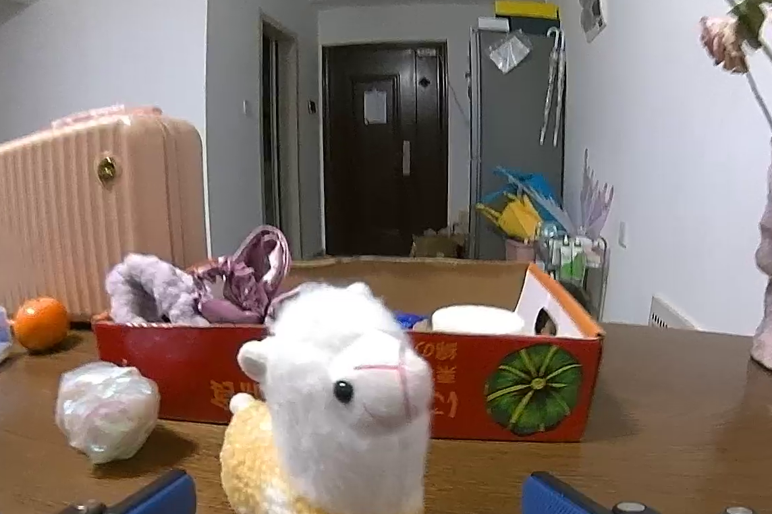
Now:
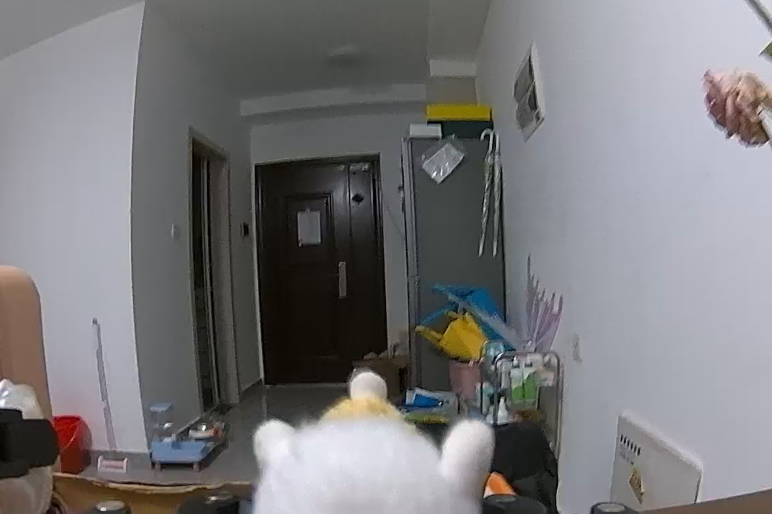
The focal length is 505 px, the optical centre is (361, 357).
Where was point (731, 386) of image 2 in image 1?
[742, 275]
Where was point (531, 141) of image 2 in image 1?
[593, 44]
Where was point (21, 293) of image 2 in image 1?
[192, 138]
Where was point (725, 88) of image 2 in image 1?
[714, 30]
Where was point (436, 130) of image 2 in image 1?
[503, 24]
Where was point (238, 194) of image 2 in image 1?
[306, 74]
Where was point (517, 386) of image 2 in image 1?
[566, 263]
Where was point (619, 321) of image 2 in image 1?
[659, 213]
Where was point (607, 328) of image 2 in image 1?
[649, 218]
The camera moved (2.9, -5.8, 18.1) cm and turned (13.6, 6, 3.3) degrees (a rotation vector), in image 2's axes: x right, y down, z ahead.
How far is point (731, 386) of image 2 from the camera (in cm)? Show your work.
In image 1: (742, 275)
Lens distortion: too large to triangulate
Depth ≈ 70.1 cm
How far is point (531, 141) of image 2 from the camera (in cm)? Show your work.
In image 1: (593, 44)
Lens distortion: too large to triangulate
Depth ≈ 190.4 cm
